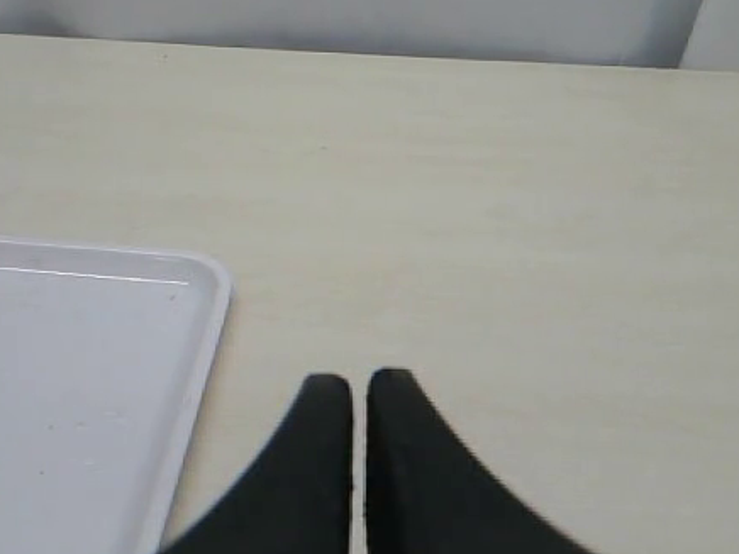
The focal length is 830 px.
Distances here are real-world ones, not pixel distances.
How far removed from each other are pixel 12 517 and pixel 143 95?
0.344 metres

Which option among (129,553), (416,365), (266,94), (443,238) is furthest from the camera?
(266,94)

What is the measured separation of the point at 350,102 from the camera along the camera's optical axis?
59.2 cm

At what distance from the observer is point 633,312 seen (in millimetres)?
431

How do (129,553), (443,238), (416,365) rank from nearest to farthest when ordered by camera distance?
(129,553), (416,365), (443,238)

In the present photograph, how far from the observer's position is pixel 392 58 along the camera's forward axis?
0.657 metres

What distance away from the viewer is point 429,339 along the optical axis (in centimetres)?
40.3

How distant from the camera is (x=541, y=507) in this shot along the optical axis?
33.4cm

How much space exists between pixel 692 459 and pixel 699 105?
34.8cm

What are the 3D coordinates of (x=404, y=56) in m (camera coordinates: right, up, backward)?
(0.028, 0.178, -0.670)

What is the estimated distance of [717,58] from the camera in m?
0.650

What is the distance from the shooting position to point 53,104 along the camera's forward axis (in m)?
0.560

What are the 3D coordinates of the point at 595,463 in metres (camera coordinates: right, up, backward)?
(0.092, -0.076, -0.354)

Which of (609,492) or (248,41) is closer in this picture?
(609,492)

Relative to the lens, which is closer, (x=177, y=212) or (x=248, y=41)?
(x=177, y=212)

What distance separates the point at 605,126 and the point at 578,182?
83mm

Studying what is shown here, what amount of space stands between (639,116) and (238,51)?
305mm

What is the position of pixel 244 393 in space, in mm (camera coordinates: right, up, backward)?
(-55, -51, -367)

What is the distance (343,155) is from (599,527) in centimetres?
28.8

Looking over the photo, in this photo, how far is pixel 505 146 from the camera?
1.825ft

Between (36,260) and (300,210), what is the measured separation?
0.147 meters

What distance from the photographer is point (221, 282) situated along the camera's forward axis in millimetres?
410

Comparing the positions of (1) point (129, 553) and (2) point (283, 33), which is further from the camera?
(2) point (283, 33)
